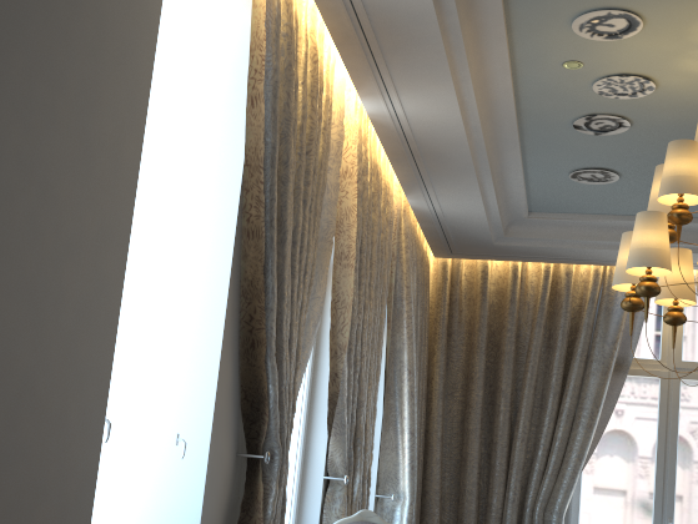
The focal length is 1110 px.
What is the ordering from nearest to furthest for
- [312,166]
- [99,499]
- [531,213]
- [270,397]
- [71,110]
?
[71,110], [99,499], [270,397], [312,166], [531,213]

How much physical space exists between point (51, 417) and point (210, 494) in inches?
77.2

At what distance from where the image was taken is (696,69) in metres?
7.58

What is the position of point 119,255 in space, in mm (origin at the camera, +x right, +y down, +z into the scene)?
(-928, -29, 4424)

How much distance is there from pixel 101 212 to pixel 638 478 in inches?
598

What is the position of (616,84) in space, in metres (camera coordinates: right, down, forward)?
(1.83, -1.22, 7.89)

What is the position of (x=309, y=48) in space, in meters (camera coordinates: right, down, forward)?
(-0.25, -1.32, 6.92)

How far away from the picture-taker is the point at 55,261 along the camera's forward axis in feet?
12.7

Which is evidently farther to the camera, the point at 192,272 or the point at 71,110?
the point at 192,272

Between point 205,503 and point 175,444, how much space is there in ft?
1.67

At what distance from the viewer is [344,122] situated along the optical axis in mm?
8295

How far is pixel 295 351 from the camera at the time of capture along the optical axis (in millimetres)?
6498

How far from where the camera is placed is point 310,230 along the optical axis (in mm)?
6856

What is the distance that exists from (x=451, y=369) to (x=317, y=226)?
5.31 metres

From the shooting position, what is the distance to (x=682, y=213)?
6.69m

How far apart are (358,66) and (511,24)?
0.99 meters

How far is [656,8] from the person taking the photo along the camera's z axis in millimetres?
6795

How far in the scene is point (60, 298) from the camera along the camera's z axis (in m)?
3.92

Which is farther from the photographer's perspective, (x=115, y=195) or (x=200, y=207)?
(x=200, y=207)

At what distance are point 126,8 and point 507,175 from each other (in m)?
5.97

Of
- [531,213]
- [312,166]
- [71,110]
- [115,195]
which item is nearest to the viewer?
[71,110]

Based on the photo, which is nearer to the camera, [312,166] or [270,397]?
[270,397]

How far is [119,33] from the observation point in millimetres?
4333
